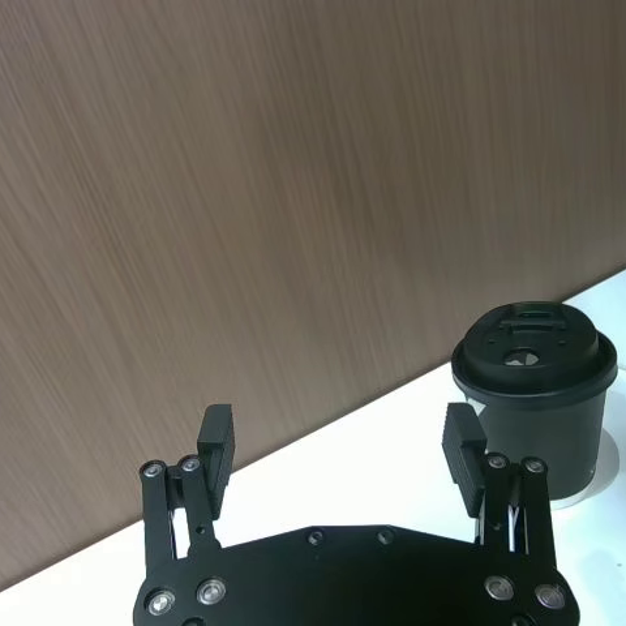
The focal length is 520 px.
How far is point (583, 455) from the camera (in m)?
0.286
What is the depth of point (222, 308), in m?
0.378
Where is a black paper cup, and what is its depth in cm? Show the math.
Position in the image: (535, 361)
Edge pixels: (471, 329), (600, 433)
Span in pixels = √((600 − 471)² + (433 − 329)²) = 166 px
Real span ≈ 9.0 cm
Distance from the camera = focal length × real span / span in pixels = 520 × 9.0 / 166 = 28.2 cm
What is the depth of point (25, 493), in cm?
35.7
